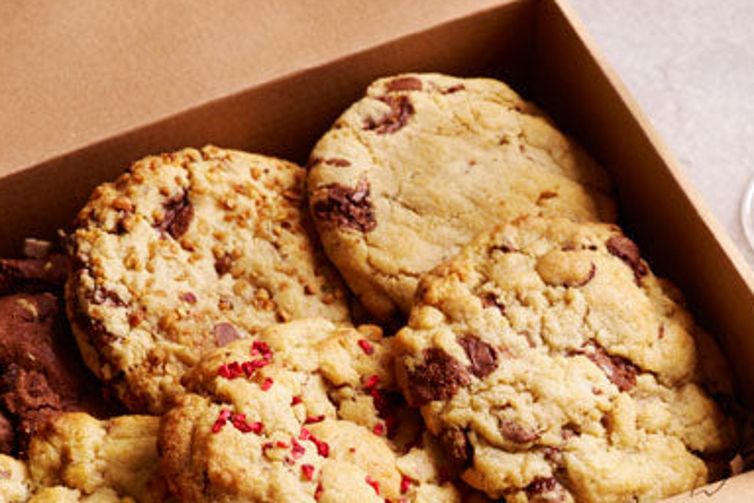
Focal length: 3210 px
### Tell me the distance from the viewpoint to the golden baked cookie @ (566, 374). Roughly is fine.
Approximately 87 cm

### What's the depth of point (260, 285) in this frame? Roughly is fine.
Approximately 90 cm

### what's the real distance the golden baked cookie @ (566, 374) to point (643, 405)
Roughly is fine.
Approximately 3 cm

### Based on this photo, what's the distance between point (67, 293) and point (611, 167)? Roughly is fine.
Approximately 17 cm

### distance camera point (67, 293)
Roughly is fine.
Approximately 89 cm

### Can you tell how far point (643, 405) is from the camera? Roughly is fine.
Approximately 88 cm

